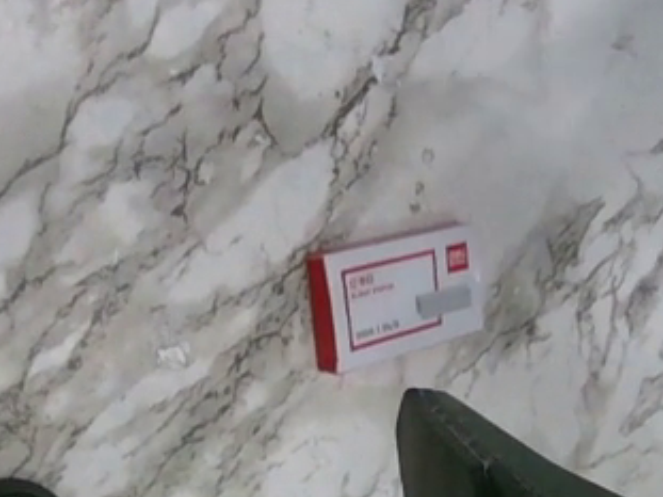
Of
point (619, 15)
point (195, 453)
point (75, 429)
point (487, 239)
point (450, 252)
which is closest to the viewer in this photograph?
point (75, 429)

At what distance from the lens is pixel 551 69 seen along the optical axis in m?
0.378

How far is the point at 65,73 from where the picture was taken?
0.818 ft

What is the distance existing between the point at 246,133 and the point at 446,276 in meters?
0.092

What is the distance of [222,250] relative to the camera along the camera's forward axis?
0.282 m

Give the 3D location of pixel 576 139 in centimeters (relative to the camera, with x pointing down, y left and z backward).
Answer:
(-4.3, -9.7, -38.9)

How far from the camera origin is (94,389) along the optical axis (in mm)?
256

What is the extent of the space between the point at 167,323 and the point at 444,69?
14.2 cm

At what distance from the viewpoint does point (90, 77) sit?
0.254 meters

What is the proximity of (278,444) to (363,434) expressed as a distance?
0.117 feet

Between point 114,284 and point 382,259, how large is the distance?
0.308ft

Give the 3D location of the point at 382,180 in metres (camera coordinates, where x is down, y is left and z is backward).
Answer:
(-0.023, -0.016, -0.323)

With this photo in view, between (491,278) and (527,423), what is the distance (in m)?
0.062

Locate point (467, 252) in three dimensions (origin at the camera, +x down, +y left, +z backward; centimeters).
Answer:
(0.2, -4.8, -34.0)

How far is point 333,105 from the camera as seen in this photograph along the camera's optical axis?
30.9cm

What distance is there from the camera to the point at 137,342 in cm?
26.4

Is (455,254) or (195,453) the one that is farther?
(455,254)

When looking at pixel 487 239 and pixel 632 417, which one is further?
pixel 632 417

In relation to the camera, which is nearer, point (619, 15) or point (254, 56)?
point (254, 56)

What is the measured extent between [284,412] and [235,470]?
0.082 ft

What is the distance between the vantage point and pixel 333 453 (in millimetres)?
311

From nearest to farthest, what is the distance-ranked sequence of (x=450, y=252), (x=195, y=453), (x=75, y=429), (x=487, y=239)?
(x=75, y=429) < (x=195, y=453) < (x=450, y=252) < (x=487, y=239)

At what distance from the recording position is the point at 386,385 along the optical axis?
0.328 meters
